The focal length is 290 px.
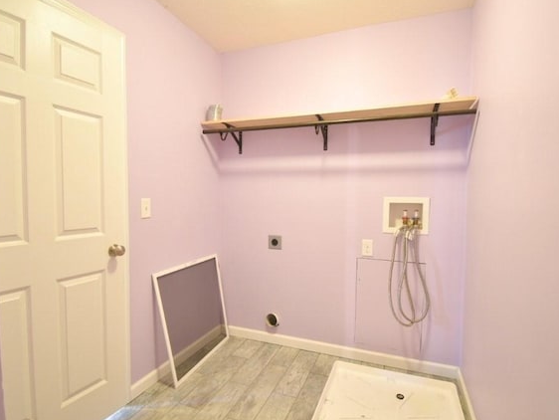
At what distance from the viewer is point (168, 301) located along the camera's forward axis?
1.97 meters

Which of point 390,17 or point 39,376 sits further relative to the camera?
point 390,17

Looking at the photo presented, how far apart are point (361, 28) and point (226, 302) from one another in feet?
7.86

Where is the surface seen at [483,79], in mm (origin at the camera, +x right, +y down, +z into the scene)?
(1068, -682, 1549)

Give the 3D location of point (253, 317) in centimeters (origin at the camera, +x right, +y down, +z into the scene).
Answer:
(-23, 93, 249)

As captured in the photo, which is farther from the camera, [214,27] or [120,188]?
[214,27]

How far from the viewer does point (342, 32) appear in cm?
215

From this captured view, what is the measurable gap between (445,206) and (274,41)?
176cm

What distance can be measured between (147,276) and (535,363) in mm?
1859

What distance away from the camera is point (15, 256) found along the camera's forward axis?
118 centimetres

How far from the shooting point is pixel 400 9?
1.89 metres

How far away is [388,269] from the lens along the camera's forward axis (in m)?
2.08

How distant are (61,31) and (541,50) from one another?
72.9 inches

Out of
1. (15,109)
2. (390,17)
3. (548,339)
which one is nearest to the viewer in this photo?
(548,339)

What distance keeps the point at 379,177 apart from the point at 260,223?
100 cm

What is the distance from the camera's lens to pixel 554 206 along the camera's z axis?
796mm

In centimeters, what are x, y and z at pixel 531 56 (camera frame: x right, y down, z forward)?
(81, -50, 96)

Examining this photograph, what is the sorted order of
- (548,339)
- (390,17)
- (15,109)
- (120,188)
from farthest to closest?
1. (390,17)
2. (120,188)
3. (15,109)
4. (548,339)

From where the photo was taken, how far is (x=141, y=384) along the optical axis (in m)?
1.78

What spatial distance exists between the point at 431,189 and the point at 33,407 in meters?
2.44

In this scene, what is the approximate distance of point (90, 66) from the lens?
57.0 inches

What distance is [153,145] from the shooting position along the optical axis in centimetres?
185

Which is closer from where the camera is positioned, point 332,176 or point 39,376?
point 39,376
